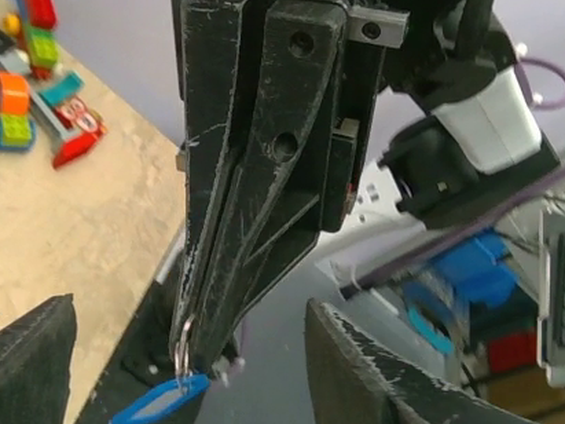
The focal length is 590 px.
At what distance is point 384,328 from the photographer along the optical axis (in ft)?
3.41

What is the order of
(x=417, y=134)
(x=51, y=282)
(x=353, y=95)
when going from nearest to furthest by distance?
(x=353, y=95) < (x=417, y=134) < (x=51, y=282)

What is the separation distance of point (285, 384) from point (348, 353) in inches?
29.05

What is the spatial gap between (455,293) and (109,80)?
2.695 ft

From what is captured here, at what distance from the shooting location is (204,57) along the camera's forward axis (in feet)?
0.62

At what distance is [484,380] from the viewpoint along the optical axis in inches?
90.40

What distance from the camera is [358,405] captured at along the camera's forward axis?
0.295 ft

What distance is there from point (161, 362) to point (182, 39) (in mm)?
551

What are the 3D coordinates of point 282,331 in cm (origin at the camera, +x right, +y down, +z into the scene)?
(-0.3, 17.2, 86.0)

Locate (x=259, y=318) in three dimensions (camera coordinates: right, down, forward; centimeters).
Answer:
(-3.5, 15.0, 83.9)

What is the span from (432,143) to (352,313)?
1.685 ft

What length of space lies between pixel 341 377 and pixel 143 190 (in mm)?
745

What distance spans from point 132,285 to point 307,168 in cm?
54.8

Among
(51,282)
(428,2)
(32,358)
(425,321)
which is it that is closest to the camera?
(32,358)

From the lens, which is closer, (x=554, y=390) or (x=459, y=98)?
(x=459, y=98)

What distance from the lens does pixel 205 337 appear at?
19.4 centimetres

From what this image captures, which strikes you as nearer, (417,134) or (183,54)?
(183,54)

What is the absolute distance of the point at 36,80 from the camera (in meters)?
0.76

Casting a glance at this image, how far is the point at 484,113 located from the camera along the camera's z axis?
429 mm

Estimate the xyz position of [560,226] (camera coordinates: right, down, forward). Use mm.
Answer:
(314, 16, 707)

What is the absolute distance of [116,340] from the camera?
0.67 m

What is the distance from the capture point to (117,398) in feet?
2.07

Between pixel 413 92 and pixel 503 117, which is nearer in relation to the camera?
pixel 413 92
